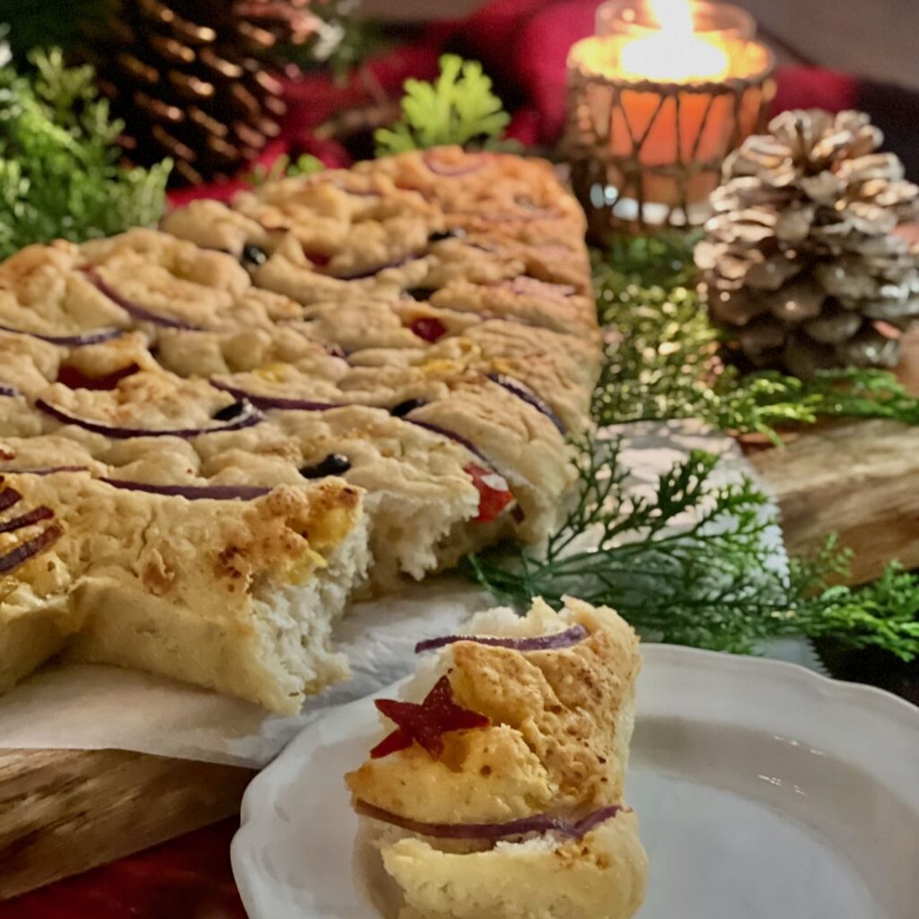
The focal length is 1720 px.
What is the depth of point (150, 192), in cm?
70.2
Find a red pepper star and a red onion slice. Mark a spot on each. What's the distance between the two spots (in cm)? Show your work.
Red pepper star: pixel (425, 722), depth ≈ 41.1 cm
Red onion slice: pixel (495, 829), depth ≈ 39.4 cm
Offset across the image ≈ 2.7 cm
Depth offset = 41.1 - 39.4 = 1.7 cm
Total distance = √(offset across the image² + depth offset²) = √(2.7² + 1.7²) = 3.2 cm
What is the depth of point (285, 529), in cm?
44.7
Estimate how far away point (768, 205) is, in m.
0.65
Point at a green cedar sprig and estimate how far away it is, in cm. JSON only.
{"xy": [446, 110], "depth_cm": 76.8}
